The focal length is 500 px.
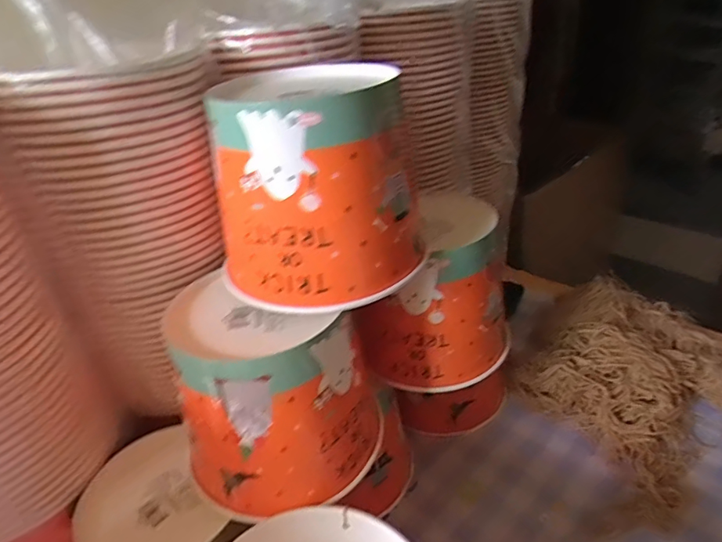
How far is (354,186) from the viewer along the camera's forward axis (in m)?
0.308

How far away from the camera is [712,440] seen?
1.835 ft

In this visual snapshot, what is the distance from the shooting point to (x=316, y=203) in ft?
1.005

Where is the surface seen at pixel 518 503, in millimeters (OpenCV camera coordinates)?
(157, 233, 498)

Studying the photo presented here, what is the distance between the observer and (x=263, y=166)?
30.1 centimetres

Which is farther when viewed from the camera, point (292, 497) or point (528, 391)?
point (528, 391)

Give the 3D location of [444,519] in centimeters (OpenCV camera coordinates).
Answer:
(8.1, 24.1, 48.1)

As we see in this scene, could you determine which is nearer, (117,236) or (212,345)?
(212,345)

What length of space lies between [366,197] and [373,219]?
16 mm

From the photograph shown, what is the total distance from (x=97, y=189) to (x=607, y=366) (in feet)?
1.787

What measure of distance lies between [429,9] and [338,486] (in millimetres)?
437

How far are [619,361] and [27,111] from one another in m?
0.603

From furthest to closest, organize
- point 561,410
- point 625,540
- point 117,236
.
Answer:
point 561,410 > point 625,540 > point 117,236

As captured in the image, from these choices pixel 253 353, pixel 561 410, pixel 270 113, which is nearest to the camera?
pixel 270 113

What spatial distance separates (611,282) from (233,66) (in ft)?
1.905

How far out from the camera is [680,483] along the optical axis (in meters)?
0.504

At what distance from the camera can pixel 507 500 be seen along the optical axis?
50.2 cm

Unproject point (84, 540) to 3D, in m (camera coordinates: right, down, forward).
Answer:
(-0.200, 0.196, 0.360)

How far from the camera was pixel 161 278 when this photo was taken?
39.2 centimetres

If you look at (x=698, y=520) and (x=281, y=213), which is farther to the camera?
(x=698, y=520)

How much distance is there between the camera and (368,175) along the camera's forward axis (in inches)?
12.19

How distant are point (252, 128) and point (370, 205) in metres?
0.085

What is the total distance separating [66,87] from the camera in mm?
319
